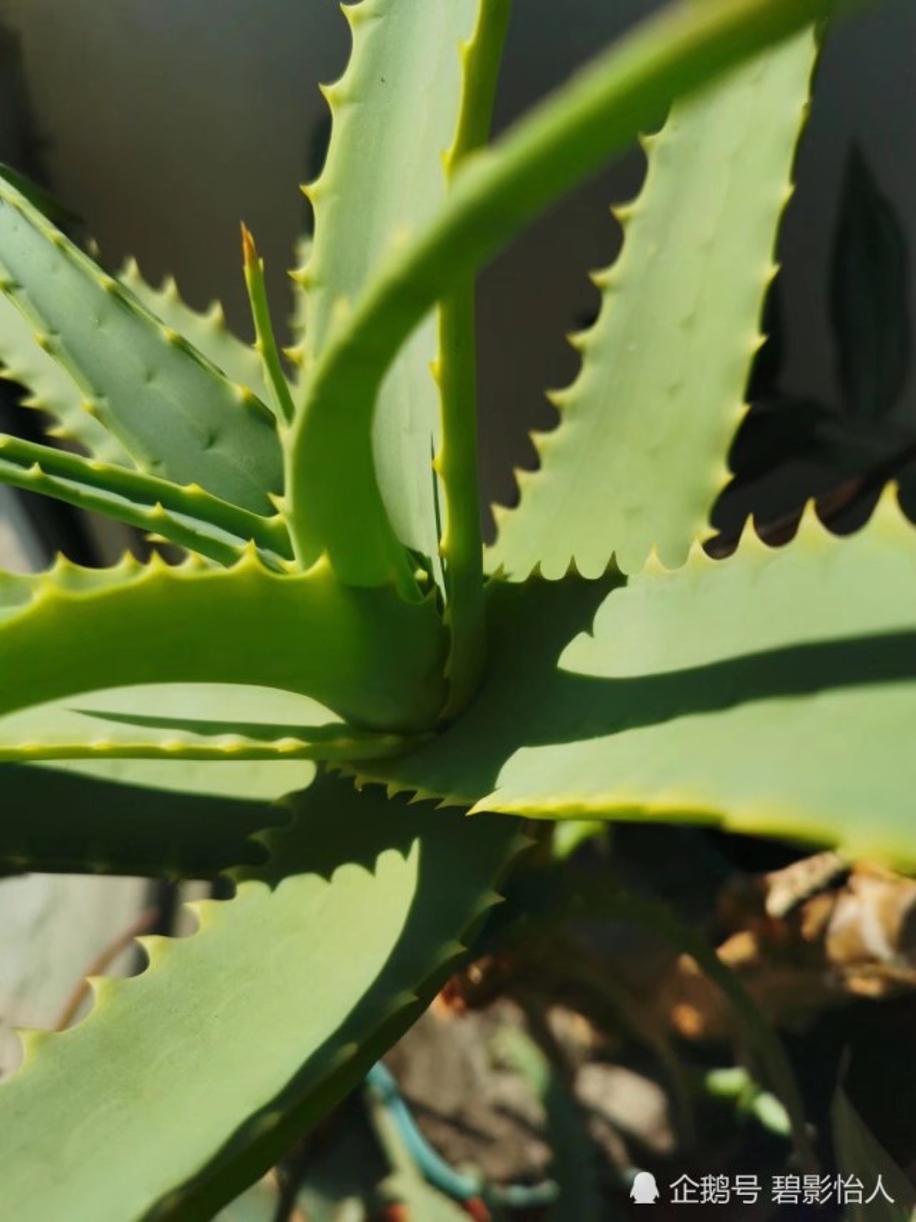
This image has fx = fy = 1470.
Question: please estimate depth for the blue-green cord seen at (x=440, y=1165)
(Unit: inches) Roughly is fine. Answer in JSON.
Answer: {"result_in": 17}

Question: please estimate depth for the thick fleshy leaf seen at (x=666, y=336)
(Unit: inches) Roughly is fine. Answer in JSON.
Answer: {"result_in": 13}

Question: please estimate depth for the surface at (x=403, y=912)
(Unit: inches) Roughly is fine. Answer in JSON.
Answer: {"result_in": 12}

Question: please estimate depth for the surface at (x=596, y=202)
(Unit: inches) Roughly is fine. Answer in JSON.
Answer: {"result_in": 18}

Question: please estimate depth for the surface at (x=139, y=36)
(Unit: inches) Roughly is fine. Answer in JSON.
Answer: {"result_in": 17}

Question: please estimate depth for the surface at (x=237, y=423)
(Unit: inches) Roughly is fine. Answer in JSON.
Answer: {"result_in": 13}

